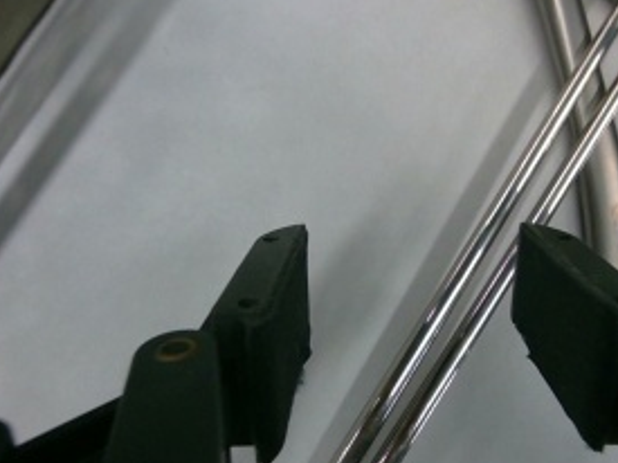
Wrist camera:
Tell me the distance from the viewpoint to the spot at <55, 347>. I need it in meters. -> Somewhere near 0.146 meters.
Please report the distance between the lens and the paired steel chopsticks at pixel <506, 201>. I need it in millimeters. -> Somewhere near 138 millimeters.
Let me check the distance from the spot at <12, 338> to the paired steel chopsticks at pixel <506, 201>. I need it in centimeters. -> roughly 14.5 centimeters
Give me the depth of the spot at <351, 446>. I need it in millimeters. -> About 142 millimeters.
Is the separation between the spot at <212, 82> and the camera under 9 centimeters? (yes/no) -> no
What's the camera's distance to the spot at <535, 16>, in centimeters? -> 13.6 centimeters, roughly.
